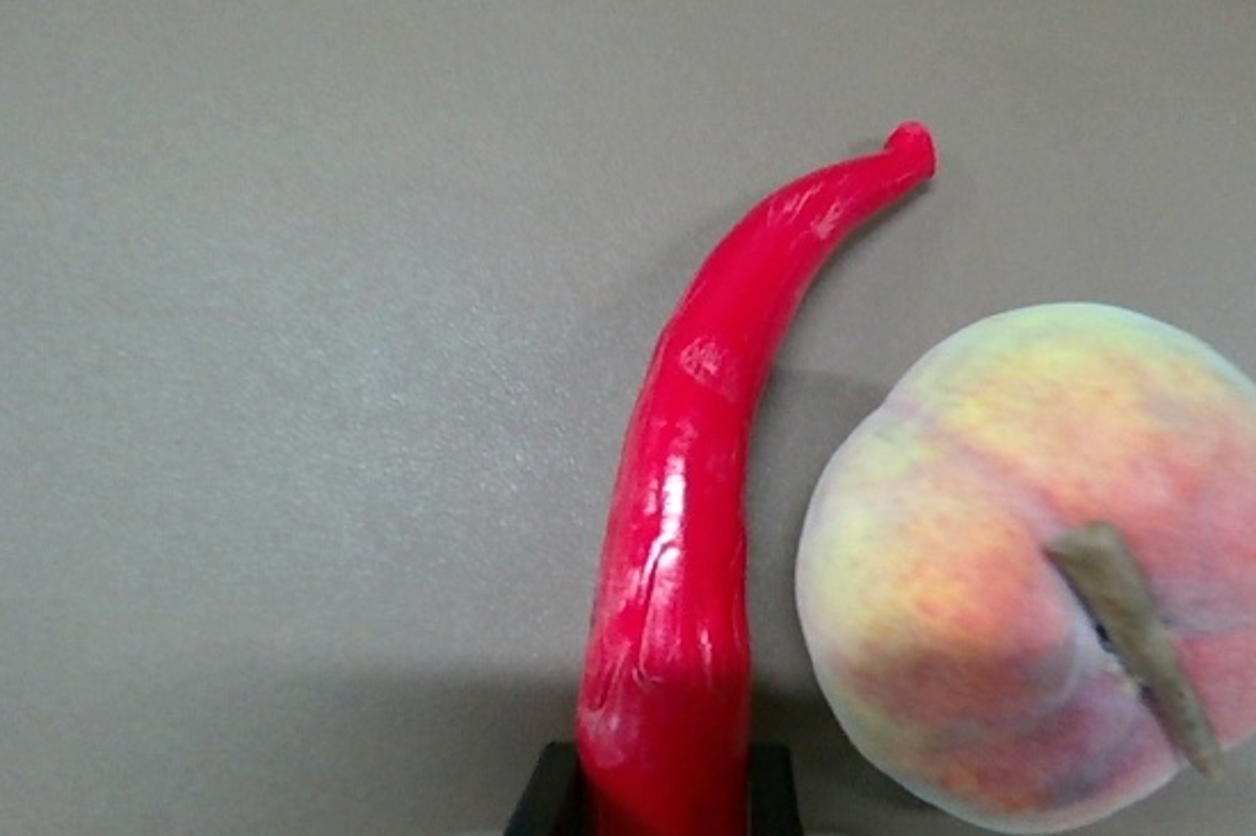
If the chili pepper near (670, 663) slid steadily leftward across the picture while the peach stayed put, would their side-to-side gap shrink at first?
1. no
2. yes
1. no
Panning a tight window horizontally from the chili pepper near (670, 663) toward the peach: is that a pan to the left or right?
1. left
2. right
2. right
